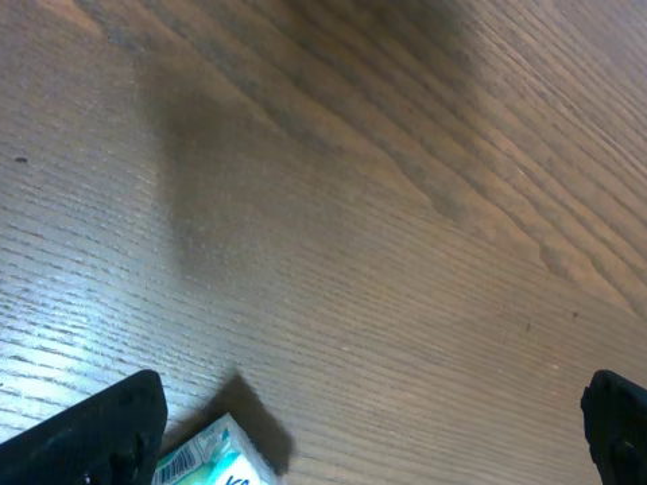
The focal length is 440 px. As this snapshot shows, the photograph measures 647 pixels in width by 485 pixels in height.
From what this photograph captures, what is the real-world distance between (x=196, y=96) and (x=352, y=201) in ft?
0.271

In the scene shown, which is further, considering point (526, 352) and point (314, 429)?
point (526, 352)

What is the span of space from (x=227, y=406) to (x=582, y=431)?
0.241 metres

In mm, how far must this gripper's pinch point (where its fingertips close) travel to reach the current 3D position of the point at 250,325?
121

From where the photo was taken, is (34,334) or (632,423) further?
(34,334)

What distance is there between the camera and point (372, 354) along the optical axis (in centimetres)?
22.8

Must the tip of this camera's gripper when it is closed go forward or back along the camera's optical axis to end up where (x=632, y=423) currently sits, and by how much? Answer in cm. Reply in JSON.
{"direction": "back", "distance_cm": 2.6}

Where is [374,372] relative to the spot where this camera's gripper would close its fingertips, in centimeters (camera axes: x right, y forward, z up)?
(1.8, 13.5, -3.5)

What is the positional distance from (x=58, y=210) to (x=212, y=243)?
58mm

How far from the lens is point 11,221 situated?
0.177 meters

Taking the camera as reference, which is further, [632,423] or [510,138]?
[510,138]

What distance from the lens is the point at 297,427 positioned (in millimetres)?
221

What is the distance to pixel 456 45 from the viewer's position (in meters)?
0.218

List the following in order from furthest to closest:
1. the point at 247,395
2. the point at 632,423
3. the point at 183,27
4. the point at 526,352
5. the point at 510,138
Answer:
the point at 526,352 → the point at 510,138 → the point at 247,395 → the point at 183,27 → the point at 632,423

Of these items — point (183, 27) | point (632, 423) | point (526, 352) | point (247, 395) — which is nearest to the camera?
point (632, 423)

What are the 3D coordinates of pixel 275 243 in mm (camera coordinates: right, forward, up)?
(-21, 206, 0)

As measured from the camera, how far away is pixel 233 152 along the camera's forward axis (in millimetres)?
195

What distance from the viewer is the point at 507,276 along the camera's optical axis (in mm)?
247

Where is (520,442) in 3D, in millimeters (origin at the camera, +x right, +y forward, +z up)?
(126, 266, -128)

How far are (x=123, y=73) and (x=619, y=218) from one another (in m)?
0.290

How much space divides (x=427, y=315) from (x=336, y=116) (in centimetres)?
11.5

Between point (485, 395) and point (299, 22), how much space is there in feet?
0.741

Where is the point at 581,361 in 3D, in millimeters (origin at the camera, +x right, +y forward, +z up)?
(171, 273, -80)

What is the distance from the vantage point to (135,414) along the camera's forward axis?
0.299ft

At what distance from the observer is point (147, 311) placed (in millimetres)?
194

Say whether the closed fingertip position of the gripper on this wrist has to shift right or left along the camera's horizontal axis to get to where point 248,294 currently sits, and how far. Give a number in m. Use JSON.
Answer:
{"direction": "left", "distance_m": 0.043}

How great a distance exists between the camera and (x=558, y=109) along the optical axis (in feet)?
0.793
